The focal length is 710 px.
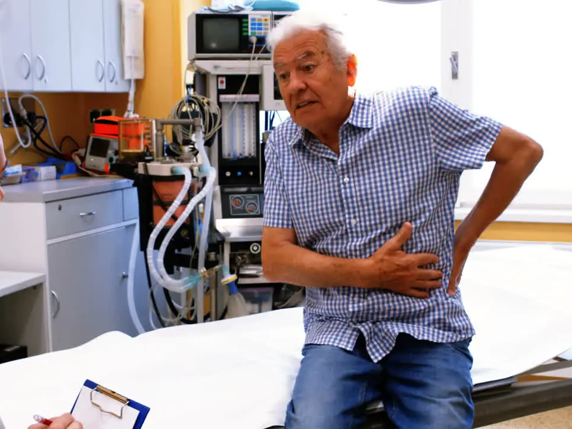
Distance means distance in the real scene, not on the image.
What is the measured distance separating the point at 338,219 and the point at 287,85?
1.17 ft

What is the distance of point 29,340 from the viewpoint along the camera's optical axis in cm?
272

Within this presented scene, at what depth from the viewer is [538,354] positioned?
193 cm

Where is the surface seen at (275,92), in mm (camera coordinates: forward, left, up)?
(2921, 43, 500)

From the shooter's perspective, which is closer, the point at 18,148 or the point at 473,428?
the point at 473,428

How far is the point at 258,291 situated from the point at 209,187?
0.46 meters

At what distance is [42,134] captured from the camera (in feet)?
12.1

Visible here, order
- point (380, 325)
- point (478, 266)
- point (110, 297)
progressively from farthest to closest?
point (110, 297) > point (478, 266) > point (380, 325)

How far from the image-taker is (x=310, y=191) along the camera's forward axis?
176cm

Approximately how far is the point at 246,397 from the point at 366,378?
0.92 feet

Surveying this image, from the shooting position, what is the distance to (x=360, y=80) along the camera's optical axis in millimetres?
3479

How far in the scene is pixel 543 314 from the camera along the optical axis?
220 cm

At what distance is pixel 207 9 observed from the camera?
2.97 meters

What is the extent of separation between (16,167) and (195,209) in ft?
2.80

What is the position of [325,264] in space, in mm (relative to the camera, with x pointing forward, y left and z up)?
(1691, -93, -119)

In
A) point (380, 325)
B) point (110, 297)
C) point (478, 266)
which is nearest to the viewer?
point (380, 325)

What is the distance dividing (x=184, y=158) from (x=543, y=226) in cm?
176

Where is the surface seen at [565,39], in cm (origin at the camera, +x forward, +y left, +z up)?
(344, -132, 83)

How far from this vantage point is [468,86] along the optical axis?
11.6 feet

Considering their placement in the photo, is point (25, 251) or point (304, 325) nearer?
point (304, 325)

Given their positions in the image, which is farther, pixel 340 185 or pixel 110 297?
pixel 110 297

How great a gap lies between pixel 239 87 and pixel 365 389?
1698 mm

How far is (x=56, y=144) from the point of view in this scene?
382 cm
